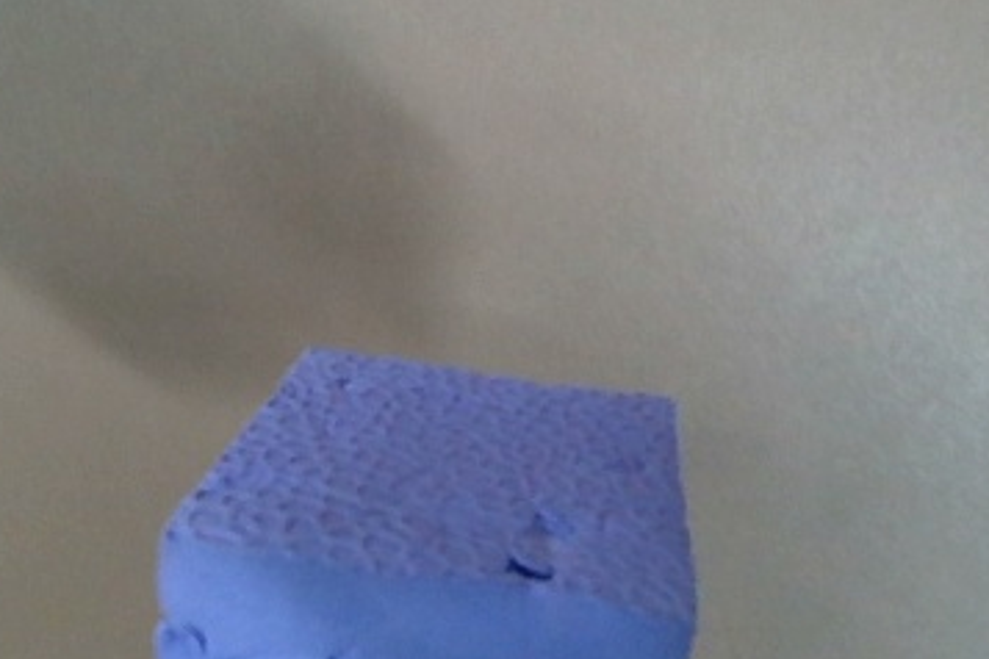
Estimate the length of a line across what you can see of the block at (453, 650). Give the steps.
Actual size ~ 5.9 cm
Edges: (159, 650), (688, 650)
Size in the image = 688 - 159 = 529 px
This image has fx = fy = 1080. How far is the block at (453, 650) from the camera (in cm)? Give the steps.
Distance = focal length * actual size / size in the image = 1080 * 5.9 / 529 = 12.0 cm
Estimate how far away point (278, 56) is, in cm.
22.9
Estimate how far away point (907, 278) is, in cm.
24.9
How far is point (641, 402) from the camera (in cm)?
16.4
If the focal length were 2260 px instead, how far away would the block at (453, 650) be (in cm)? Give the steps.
Distance = focal length * actual size / size in the image = 2260 * 5.9 / 529 = 25.2 cm
